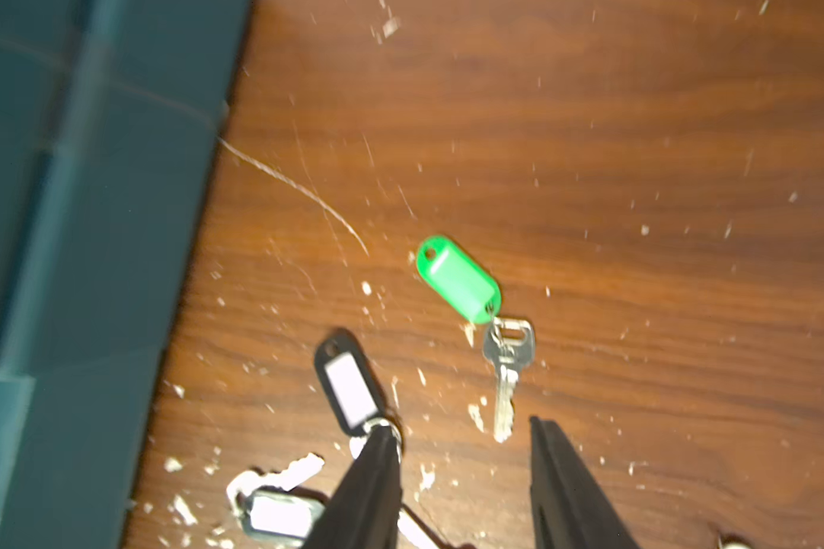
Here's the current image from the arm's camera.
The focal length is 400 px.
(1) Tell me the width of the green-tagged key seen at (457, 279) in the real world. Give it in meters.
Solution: About 0.023 meters, judging by the image.
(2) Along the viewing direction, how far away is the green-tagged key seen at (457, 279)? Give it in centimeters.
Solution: Roughly 20.1 centimeters from the viewpoint.
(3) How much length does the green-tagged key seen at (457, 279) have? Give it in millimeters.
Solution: Looks like 50 millimeters.
